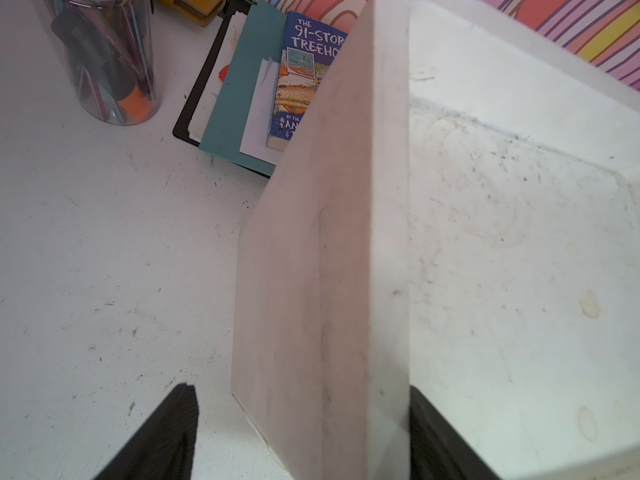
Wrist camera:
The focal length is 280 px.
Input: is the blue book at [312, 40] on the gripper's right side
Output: yes
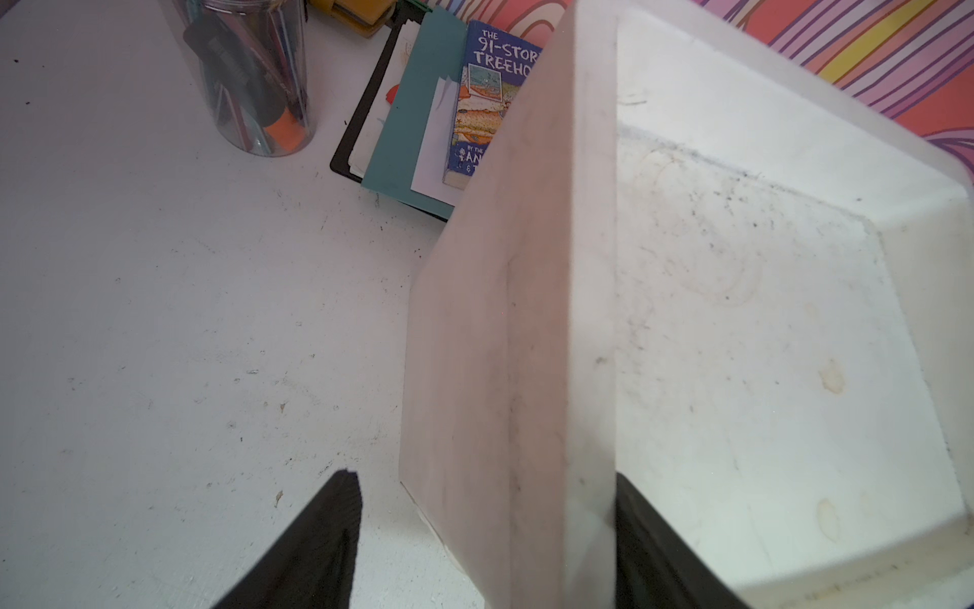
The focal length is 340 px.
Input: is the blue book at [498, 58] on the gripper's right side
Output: yes
